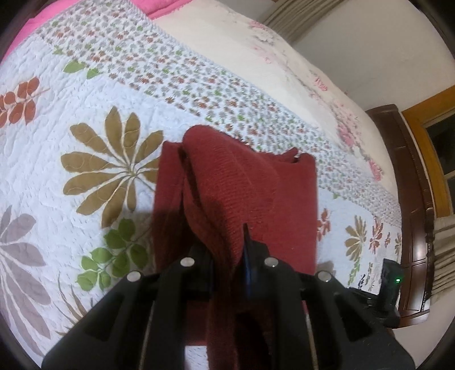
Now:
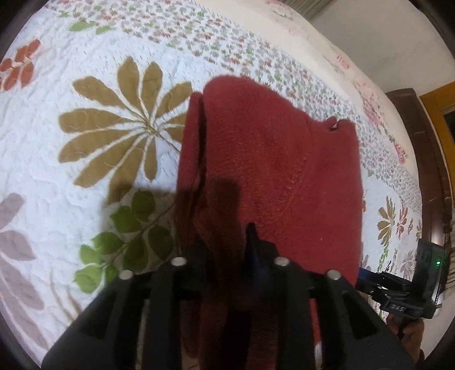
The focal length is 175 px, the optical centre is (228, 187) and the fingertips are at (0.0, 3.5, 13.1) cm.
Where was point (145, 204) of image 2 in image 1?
[128, 229]
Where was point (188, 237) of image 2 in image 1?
[163, 252]
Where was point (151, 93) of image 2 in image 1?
[131, 142]
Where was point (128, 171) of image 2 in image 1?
[116, 205]
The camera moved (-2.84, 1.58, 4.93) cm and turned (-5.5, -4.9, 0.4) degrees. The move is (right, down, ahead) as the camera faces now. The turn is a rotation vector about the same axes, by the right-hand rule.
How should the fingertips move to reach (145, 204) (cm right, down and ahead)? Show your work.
Same point in image 1: (128, 229)
Lens distortion: too large to triangulate
Estimated depth ≈ 12.1 cm
Right of the camera ≈ -6.2 cm
Down from the camera ≈ 1.3 cm
From the fingertips = (right, down, depth) − fingertips = (-6.2, 1.3, 12.1) − (0.0, 3.5, 13.1) = (-6.2, -2.2, -1.0) cm
Between the fingers? no
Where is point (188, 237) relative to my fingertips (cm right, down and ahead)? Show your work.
Same point in image 1: (163, 252)
Lens distortion: too large to triangulate
Estimated depth ≈ 12.6 cm
Right of the camera ≈ -3.0 cm
Down from the camera ≈ 3.7 cm
From the fingertips = (right, down, depth) − fingertips = (-3.0, 3.7, 12.6) − (0.0, 3.5, 13.1) = (-3.0, 0.2, -0.5) cm
Between the fingers? maybe
